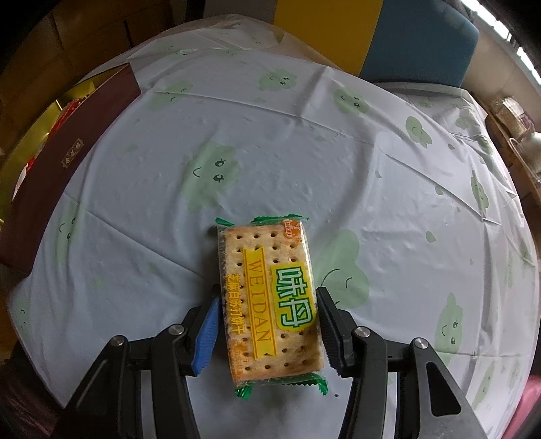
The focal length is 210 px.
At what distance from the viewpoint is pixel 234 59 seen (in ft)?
0.747

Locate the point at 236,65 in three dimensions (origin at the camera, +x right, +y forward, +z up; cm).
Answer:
(-4.5, 22.0, 24.5)

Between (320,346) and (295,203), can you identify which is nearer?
(320,346)

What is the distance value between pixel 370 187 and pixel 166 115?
0.691 ft

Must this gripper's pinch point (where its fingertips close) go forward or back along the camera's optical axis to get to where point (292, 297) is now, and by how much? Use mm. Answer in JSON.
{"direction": "back", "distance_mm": 29}

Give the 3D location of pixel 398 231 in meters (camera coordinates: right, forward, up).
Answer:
(0.103, 0.141, 0.004)

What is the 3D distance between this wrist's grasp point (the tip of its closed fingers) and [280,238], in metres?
0.039

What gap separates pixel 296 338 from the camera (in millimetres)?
92

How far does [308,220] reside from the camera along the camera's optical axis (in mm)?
139

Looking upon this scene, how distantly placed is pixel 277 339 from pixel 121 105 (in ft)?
0.962

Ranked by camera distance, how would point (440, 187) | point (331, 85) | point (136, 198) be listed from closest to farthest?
point (136, 198) → point (440, 187) → point (331, 85)

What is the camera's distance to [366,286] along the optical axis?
0.125 m

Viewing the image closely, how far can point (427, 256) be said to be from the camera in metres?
0.134

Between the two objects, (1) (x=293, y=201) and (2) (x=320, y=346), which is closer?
(2) (x=320, y=346)

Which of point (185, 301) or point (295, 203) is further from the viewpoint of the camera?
point (295, 203)

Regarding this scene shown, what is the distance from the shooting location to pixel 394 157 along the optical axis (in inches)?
6.66

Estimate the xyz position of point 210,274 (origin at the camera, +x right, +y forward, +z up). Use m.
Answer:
(-0.035, 0.122, -0.024)

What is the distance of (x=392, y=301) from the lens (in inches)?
4.78

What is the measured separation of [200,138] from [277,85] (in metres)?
0.122

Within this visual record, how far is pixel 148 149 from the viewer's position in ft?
0.512

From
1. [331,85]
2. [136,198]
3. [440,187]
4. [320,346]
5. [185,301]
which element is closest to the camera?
[320,346]

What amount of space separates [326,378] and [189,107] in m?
0.266

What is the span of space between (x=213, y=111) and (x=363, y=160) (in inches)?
6.01

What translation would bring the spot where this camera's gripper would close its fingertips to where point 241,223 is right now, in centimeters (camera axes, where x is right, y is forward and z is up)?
(-1.8, 0.7, 4.5)

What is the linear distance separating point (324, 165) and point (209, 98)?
0.147 metres

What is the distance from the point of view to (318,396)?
0.317 ft

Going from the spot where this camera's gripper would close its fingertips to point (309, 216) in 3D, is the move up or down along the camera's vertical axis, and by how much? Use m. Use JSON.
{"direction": "up", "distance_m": 0.050}
